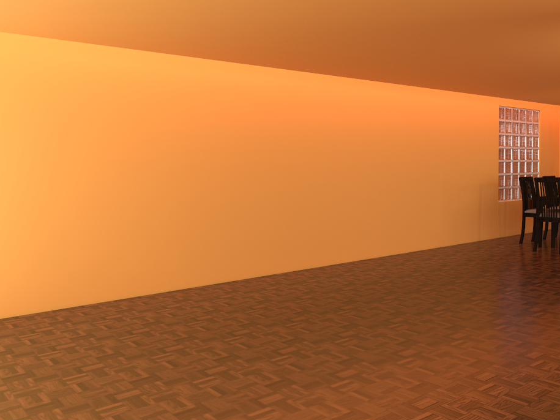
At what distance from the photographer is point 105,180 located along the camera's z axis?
12.7 feet

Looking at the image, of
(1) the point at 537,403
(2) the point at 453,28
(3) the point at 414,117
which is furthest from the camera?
(3) the point at 414,117

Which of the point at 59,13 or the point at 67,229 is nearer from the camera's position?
the point at 59,13

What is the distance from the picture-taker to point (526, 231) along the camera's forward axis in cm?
754

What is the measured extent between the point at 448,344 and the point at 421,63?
2298 millimetres

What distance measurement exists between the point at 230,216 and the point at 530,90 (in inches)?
139

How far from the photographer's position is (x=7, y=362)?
2.66 meters

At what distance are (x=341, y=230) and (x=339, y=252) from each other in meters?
0.22

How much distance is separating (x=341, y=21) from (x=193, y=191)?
1.91 meters

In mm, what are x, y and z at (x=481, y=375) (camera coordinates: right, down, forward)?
(878, 717, 2354)

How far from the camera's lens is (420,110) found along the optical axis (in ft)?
19.7

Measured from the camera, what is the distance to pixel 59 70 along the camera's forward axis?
12.0 feet

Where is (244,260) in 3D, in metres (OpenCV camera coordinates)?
(-0.30, 0.43, 4.63)

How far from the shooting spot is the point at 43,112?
3601 mm

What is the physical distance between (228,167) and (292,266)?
1117 millimetres

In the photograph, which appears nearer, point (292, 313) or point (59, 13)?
point (59, 13)

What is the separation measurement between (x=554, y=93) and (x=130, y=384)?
5.57 metres

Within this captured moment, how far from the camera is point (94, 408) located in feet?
6.91

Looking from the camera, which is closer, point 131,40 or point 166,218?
point 131,40

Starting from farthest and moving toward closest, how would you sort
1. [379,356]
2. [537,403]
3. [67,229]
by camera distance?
1. [67,229]
2. [379,356]
3. [537,403]

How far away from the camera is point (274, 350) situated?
108 inches

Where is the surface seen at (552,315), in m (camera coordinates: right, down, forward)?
(1.66, 0.64, 3.30)

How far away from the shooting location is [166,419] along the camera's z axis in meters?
2.00
